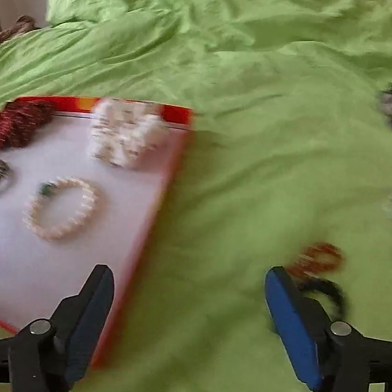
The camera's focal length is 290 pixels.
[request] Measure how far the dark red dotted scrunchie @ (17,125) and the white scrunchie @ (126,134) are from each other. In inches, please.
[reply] approx. 5.9 in
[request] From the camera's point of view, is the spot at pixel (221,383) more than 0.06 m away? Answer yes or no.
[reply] yes
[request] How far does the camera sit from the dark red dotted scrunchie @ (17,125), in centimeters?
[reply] approx. 28.7 cm
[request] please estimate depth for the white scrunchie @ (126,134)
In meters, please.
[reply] approx. 0.265 m
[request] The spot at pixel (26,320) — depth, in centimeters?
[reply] approx. 17.4 cm
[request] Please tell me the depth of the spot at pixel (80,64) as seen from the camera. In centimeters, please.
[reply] approx. 43.8 cm
